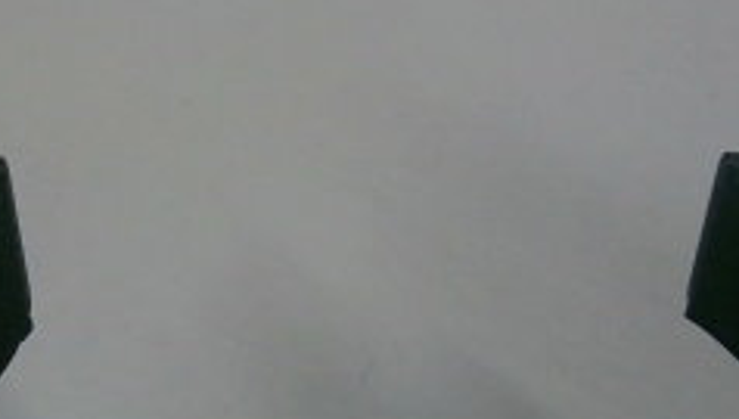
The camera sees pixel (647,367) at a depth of 5.6 inches.
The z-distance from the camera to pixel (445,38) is 8.4 inches.
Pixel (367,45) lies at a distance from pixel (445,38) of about 1.0 inches.
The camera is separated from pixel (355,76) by 8.1 inches.
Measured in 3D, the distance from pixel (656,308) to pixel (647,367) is 0.6 inches.
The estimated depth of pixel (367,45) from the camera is 8.4 inches.
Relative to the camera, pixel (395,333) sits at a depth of 5.9 inches.
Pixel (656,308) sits 5.9 inches from the camera.
